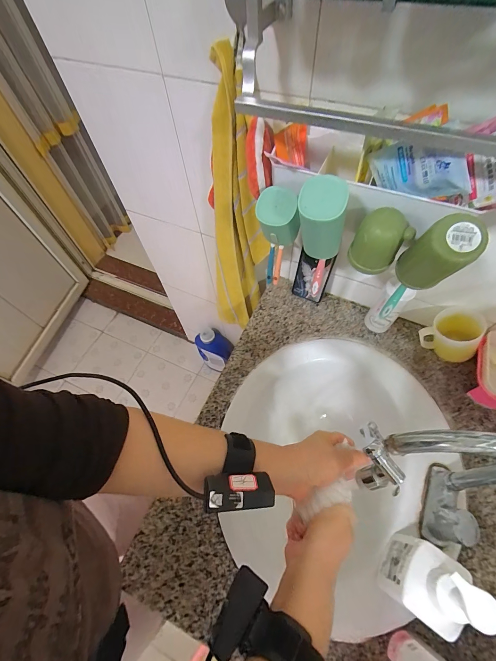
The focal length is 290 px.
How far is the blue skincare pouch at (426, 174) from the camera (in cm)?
35.7
